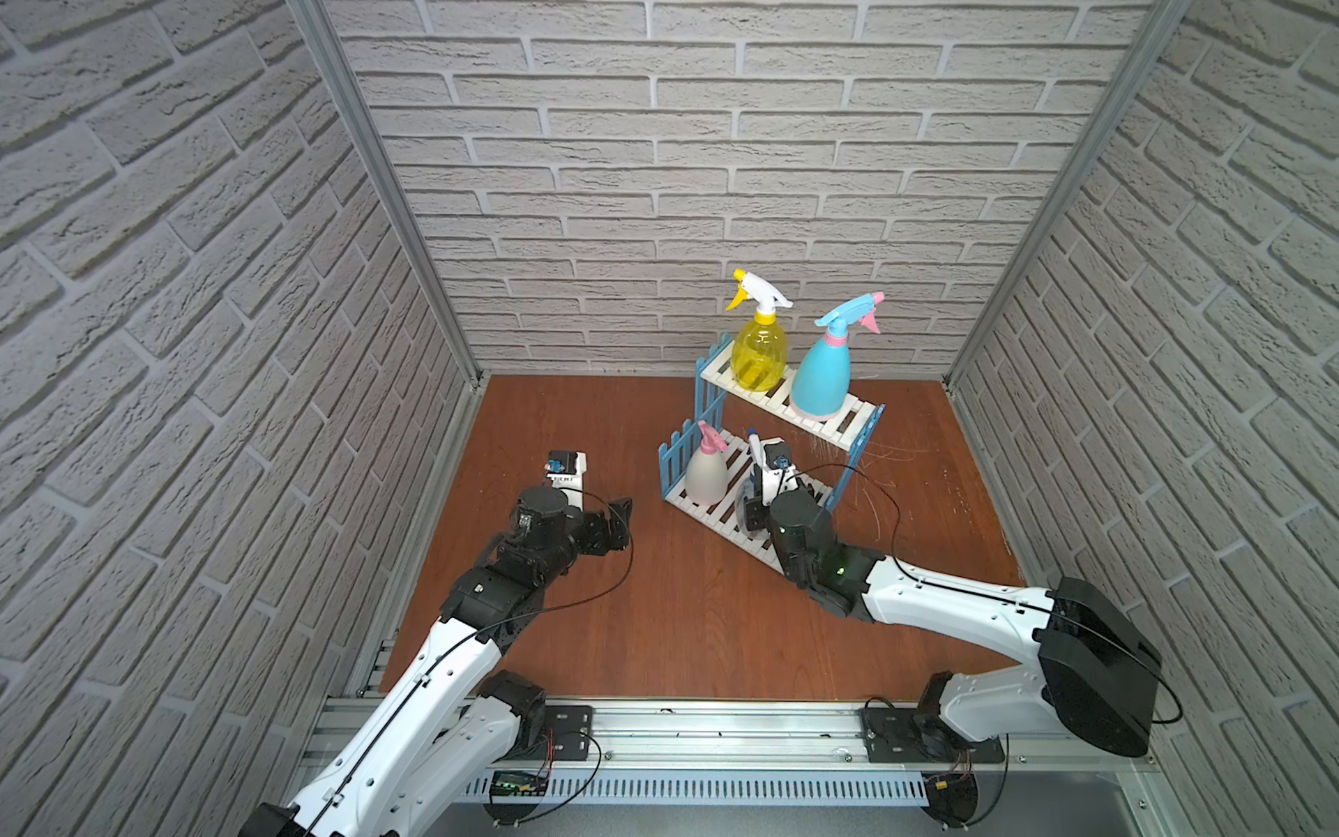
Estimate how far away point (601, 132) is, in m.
0.843
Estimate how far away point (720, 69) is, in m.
0.772
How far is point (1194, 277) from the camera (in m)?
0.668
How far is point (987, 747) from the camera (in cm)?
74.5
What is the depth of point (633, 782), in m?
0.719
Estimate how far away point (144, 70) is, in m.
0.496
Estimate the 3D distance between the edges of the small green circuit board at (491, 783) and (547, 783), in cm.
8.7
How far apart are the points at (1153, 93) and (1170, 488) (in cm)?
57.4
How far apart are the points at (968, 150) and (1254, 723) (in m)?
0.887
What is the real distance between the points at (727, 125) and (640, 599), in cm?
81.6
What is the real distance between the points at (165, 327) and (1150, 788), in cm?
137.7
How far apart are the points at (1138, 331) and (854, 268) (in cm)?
47.5
